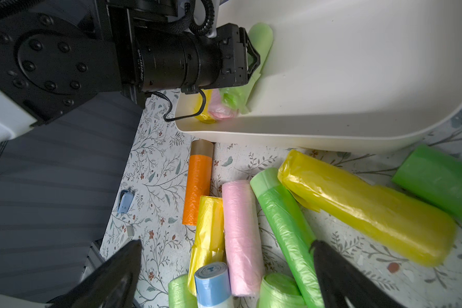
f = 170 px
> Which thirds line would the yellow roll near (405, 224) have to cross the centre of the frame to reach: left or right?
Left
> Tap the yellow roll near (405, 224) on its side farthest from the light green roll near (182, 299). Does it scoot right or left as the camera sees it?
Left
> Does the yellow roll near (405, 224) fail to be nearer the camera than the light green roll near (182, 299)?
No
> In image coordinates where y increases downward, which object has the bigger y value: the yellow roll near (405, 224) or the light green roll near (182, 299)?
The light green roll
